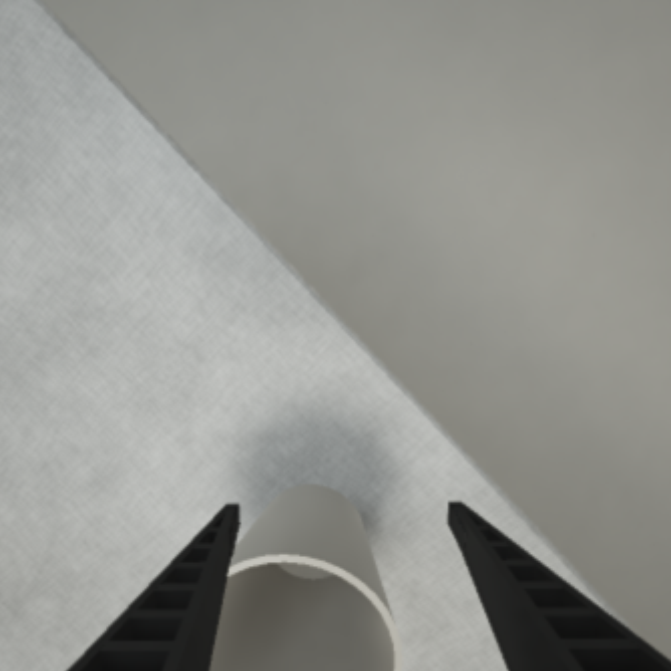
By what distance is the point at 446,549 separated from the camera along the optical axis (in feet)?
1.011

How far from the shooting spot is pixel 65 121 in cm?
29.8

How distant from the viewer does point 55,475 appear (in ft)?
1.027

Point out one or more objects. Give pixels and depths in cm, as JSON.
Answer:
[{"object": "cup", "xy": [304, 611], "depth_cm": 27.9}]

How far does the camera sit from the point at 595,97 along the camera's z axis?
915 mm

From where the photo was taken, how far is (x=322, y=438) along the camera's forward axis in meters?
0.306

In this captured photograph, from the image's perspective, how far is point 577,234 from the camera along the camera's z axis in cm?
92.9

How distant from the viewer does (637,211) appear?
0.924 m
